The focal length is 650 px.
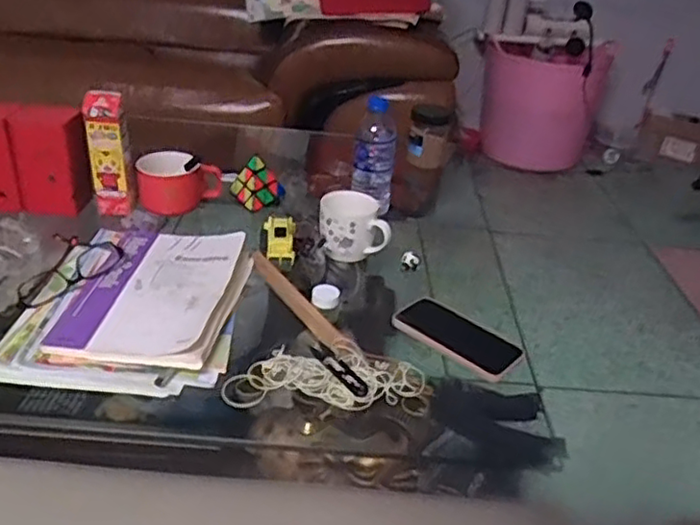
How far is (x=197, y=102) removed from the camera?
173.1cm

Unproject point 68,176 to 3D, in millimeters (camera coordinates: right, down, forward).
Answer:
(-417, -127, 969)

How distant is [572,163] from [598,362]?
153.1 centimetres

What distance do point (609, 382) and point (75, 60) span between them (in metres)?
1.67

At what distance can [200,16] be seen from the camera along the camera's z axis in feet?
7.33

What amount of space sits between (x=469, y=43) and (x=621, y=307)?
1235 mm

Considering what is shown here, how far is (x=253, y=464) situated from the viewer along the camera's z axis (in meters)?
0.84

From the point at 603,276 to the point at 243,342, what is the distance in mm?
1041

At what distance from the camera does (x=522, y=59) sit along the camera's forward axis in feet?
8.13

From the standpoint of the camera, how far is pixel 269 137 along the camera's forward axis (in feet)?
7.28

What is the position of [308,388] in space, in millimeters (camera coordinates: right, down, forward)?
(-45, 136, 700)

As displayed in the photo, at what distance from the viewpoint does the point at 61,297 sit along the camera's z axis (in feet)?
2.53

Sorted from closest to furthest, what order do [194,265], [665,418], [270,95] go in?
[194,265]
[665,418]
[270,95]

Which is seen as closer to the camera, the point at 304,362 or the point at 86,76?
the point at 304,362

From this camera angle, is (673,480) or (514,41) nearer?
(673,480)

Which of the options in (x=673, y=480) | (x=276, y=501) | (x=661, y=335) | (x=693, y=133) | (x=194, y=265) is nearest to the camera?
(x=276, y=501)

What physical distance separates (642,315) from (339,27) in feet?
3.67

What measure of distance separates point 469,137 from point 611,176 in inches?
24.25

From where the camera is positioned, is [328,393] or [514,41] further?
[514,41]

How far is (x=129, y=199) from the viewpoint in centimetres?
99.8

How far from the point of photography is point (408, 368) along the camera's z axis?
730 mm

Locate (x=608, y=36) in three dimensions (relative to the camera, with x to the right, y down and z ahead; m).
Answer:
(1.043, -0.914, 2.623)

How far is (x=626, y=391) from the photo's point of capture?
1.38 metres
